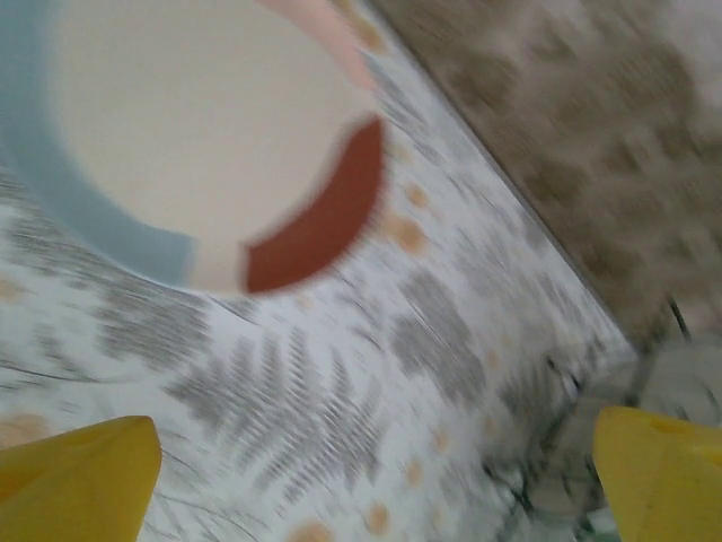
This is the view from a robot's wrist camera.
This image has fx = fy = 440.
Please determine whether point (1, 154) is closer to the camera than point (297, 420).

Yes

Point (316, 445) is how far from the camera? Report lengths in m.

The depth at point (316, 445) is 0.286 m.

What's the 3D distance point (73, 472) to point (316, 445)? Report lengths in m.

The estimated distance from point (316, 445) to point (73, 472) is 0.232 m.

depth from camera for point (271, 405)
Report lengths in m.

The camera's distance to point (271, 405) comes out to 0.271 m.

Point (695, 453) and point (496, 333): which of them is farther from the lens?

Between point (496, 333) and point (695, 453), the one that lies farther from the camera is point (496, 333).

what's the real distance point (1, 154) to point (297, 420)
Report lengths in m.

The distance of point (1, 154) from point (297, 420) is about 0.210 m.

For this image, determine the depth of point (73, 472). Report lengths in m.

The depth of point (73, 472) is 0.070 m.

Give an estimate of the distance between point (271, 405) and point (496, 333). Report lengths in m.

As the crow flies, point (271, 405) to point (496, 333) is 0.236 m.

